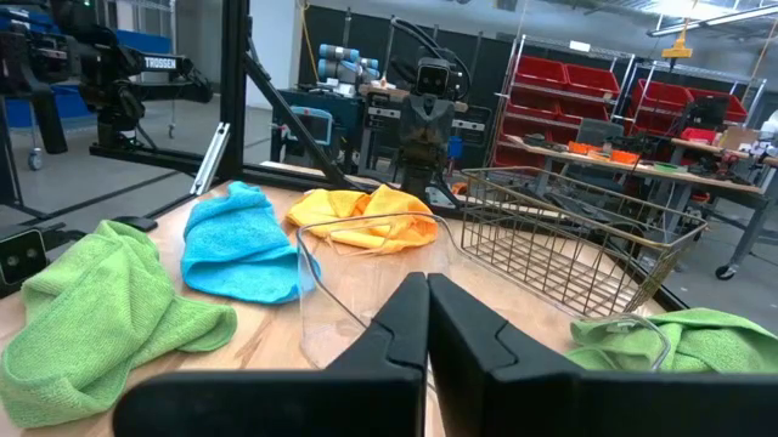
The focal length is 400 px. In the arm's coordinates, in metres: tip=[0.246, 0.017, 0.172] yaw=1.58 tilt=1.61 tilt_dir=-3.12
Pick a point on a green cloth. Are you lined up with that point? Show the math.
Green cloth: pixel (110, 316)
Spot straight below the gripper: below the image
Gap right in the image ≈ -0.201 m
Gap up in the image ≈ 0.153 m
Image right, in the arm's axes = (cos(yaw), sin(yaw)) = (cos(1.58), sin(1.58)) = (-0.009, 1.000)
Image up, in the arm's axes = (-sin(yaw), cos(yaw)) = (-1.000, -0.009)
Move = gap right * image right + gap up * image up = -0.201 * (-0.009, 1.000) + 0.153 * (-1.000, -0.009) = (-0.151, -0.202) m
Goal = tip + move = (0.246, 0.017) + (-0.151, -0.202) = (0.095, -0.185) m
Length of the move = sqrt((-0.151)^2 + (-0.202)^2) = 0.252 m
Lined up (within 0.02 m)? 0.252 >= 0.02, so no
